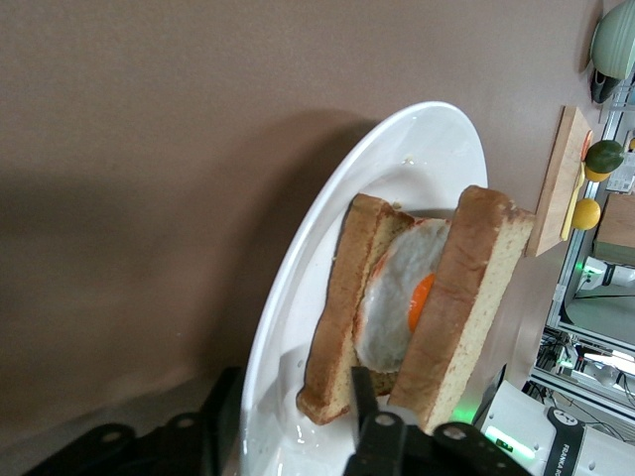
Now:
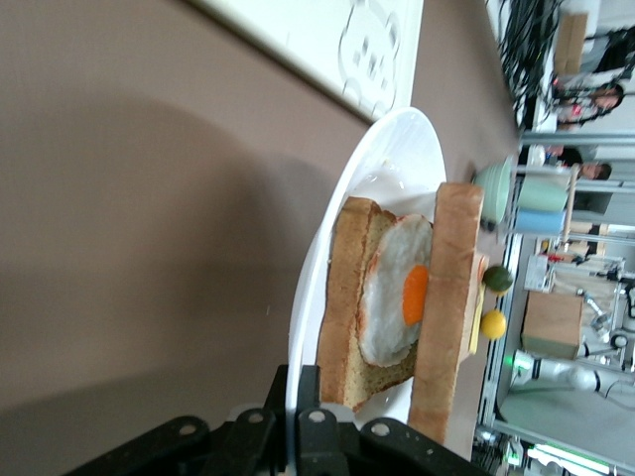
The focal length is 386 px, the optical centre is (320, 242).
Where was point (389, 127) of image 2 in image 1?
moved
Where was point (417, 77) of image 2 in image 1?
out of view
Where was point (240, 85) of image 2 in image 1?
out of view
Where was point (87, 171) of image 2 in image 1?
out of view
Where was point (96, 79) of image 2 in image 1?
out of view
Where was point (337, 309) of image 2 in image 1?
moved
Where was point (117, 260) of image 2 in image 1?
out of view
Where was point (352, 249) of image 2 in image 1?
moved
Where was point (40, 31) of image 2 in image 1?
out of view
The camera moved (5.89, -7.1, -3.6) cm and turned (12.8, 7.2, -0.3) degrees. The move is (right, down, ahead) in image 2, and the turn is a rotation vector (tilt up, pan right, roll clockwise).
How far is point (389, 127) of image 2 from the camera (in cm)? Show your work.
Match in image 1: it moved, so can't triangulate
Depth by eye ≈ 16.7 cm
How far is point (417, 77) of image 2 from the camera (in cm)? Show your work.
Match in image 1: out of view, so can't triangulate
Depth by eye ≈ 44.4 cm
